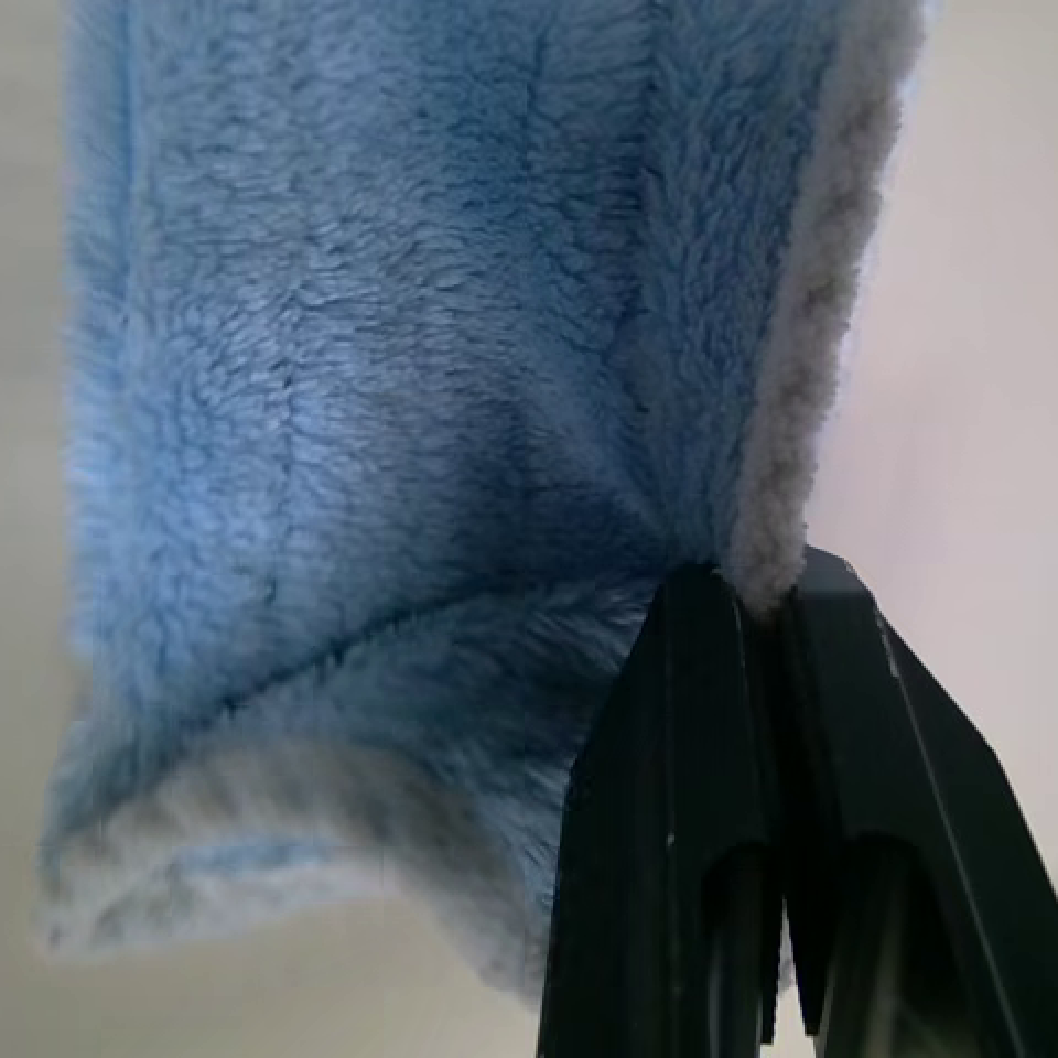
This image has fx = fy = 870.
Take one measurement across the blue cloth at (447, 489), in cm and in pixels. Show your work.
Real span ~ 6.9 cm
Edge pixels: (67, 478), (805, 501)
Apparent span = sqrt((805 - 67)**2 + (501 - 478)**2) = 738 px
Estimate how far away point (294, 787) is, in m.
0.087
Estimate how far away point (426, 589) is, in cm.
9.8
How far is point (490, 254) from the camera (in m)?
0.093
